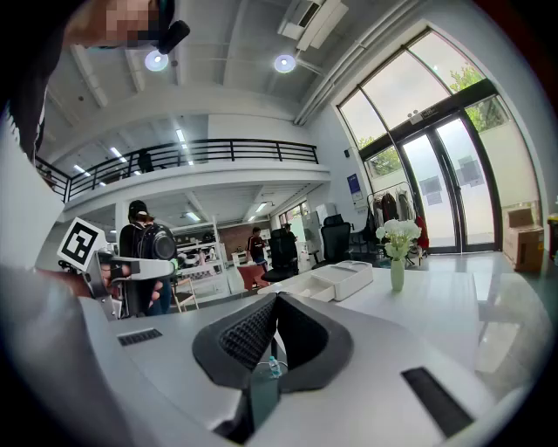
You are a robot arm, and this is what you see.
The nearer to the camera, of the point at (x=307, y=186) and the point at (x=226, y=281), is the point at (x=226, y=281).
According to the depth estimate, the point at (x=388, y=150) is 226 centimetres from the camera.
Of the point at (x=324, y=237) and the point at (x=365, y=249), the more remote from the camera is the point at (x=365, y=249).
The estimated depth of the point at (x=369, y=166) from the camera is 282 centimetres.
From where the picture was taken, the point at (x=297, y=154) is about 370 centimetres away.
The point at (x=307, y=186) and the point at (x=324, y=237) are 305 centimetres apart.
